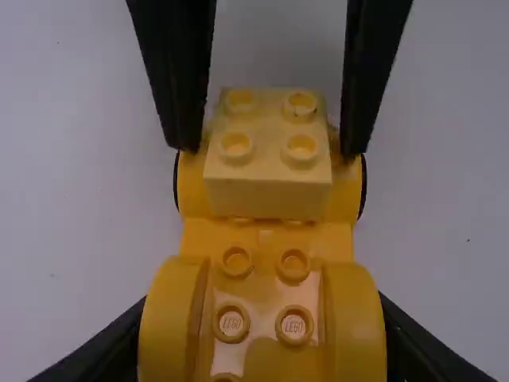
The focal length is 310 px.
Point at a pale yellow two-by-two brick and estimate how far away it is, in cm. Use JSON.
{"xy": [268, 192], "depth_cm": 8.5}
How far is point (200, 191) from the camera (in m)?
0.096
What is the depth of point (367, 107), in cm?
7.9
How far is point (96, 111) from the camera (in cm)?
14.5
